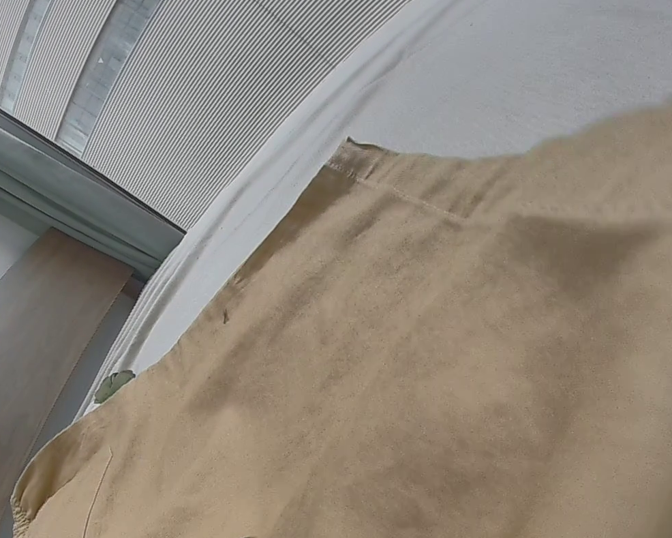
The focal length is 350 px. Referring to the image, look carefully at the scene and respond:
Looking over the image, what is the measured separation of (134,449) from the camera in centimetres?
22.1

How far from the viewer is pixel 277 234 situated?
229 mm

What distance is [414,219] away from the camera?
154 millimetres

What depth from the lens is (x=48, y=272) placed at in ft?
3.333

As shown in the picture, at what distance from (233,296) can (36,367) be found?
38.91 inches

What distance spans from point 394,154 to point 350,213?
0.036 metres

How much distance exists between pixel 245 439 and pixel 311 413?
4.4cm

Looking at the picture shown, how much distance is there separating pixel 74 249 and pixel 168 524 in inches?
54.80

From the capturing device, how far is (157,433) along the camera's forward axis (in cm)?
21.5

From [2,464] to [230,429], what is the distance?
0.966 meters

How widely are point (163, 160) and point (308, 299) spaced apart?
3.944 feet

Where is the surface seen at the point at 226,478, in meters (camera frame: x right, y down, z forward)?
(-0.047, 0.090, 0.131)

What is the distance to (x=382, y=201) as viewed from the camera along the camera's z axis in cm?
18.0

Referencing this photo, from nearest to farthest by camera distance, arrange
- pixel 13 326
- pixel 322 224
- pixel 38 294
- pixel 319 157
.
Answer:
pixel 322 224
pixel 319 157
pixel 13 326
pixel 38 294

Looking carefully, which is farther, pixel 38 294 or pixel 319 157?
pixel 38 294

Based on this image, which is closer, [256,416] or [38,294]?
[256,416]

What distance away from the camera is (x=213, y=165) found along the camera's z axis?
1.170 m

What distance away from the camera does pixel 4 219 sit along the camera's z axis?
1.056 m

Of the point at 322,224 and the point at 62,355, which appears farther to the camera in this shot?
the point at 62,355

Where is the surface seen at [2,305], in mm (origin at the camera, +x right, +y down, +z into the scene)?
(-1051, 51, 827)

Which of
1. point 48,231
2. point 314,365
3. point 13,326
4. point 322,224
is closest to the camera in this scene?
point 314,365

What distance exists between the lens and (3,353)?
742 millimetres

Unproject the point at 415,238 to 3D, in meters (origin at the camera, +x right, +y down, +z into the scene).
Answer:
(0.032, -0.013, 0.146)
